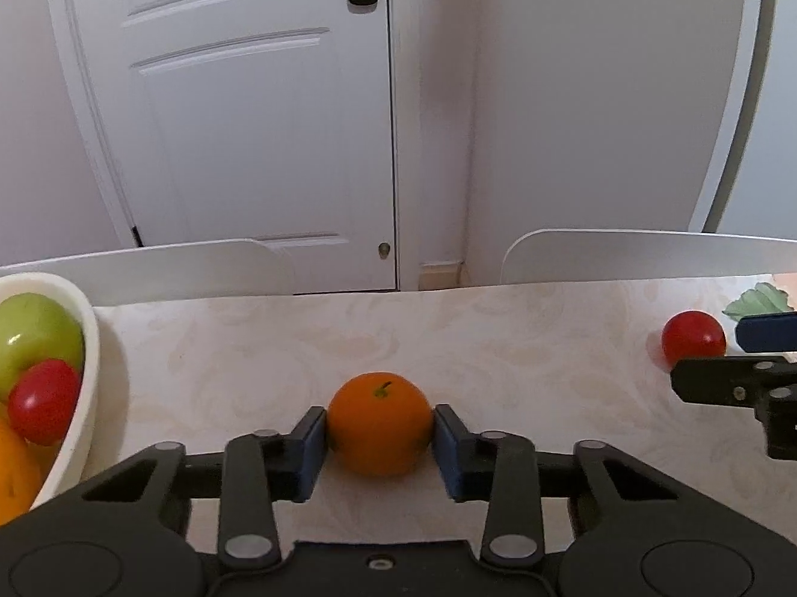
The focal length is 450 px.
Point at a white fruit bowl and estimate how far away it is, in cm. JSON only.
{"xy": [81, 373], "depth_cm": 15.5}
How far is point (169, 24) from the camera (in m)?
0.786
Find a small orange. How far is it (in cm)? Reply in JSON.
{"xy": [379, 424], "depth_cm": 13.1}
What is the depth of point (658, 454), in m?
0.150
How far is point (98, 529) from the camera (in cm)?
5.7
